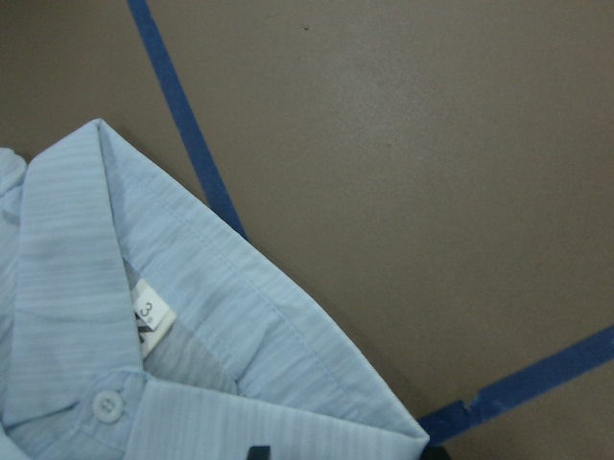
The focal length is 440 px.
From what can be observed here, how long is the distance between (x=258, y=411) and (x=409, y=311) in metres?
0.068

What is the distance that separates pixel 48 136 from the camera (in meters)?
0.229

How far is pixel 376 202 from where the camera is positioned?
7.50 inches

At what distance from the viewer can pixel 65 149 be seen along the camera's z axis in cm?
21.1

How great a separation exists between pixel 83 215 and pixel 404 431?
0.530 ft

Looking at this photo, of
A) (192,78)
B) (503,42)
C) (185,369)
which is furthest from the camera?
(192,78)

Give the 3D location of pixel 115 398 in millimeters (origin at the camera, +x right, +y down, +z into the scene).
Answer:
(-75, 66, 173)

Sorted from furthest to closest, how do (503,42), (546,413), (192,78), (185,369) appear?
1. (192,78)
2. (503,42)
3. (185,369)
4. (546,413)

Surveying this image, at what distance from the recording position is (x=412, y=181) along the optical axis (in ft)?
0.627

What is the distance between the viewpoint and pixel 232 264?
0.607ft

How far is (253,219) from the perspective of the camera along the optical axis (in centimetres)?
19.6

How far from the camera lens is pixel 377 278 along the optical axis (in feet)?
0.588

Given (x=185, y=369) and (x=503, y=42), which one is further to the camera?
(x=503, y=42)

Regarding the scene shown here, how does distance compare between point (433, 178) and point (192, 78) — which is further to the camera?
point (192, 78)

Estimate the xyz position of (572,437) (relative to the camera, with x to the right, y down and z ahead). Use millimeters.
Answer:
(90, 72, 151)

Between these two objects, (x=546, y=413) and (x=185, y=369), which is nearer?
(x=546, y=413)

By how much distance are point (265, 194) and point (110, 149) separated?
0.259 ft

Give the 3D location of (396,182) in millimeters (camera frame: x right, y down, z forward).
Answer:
(38, -20, 192)

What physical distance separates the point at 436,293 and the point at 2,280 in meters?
0.194

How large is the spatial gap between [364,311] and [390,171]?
0.063 m

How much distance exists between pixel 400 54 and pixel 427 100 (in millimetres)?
29

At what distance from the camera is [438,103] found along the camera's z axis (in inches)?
7.94

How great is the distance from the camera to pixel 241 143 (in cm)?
21.1
